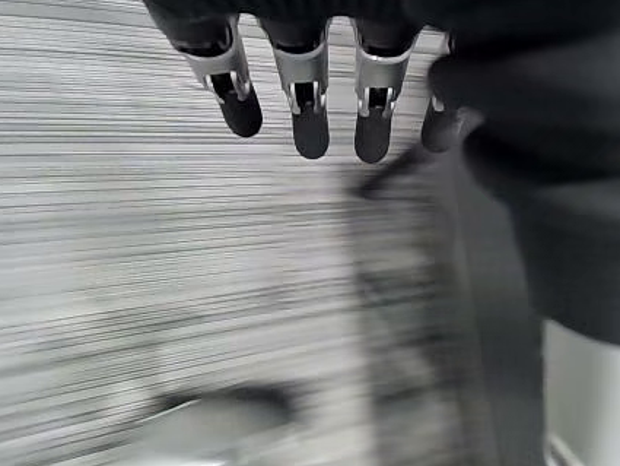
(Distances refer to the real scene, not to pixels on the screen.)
<question>How far from the point at <292, 104> is the point at <15, 314>?</question>
<answer>The distance is about 19.3 inches.</answer>
<question>Need the farther of the point at <196, 158> and the point at <511, 79> from the camera.</question>
<answer>It's the point at <196, 158>.</answer>
<question>quick q: the point at <492, 168> farther from cam than the point at <172, 62>?</question>
<answer>No.</answer>
